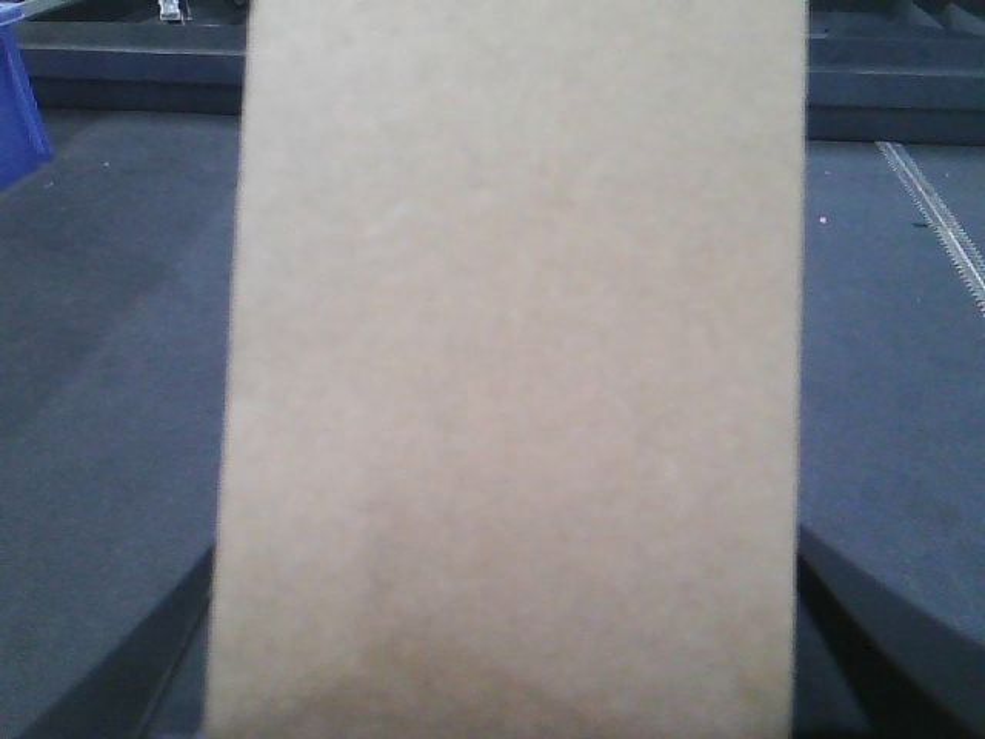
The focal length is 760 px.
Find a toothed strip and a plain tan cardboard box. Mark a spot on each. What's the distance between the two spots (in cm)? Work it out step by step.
Toothed strip: pixel (942, 216), depth: about 79.6 cm
Plain tan cardboard box: pixel (516, 308), depth: about 7.8 cm
Gap in the image plane: about 48.3 cm
Depth gap = 79.6 - 7.8 = 71.8 cm
Straight-line distance = sqrt(gap in the image plane^2 + depth gap^2) = sqrt(48.3^2 + 71.8^2) = 86.5 cm
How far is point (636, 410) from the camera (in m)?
0.077
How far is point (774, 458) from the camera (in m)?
0.078
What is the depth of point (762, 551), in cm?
7.8
